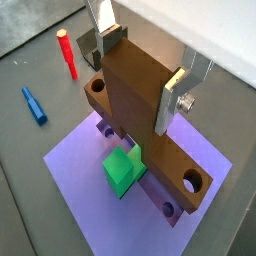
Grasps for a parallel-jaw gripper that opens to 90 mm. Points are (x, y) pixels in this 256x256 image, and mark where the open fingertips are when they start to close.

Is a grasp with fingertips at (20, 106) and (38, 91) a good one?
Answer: Yes

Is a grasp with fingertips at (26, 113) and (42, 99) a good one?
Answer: Yes

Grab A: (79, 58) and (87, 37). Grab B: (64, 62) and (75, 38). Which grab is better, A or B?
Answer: B

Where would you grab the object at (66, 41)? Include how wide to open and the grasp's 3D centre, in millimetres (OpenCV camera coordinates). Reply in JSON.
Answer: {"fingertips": [[57, 52], [75, 45]], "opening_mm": 44, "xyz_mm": [-138, -141, 366]}

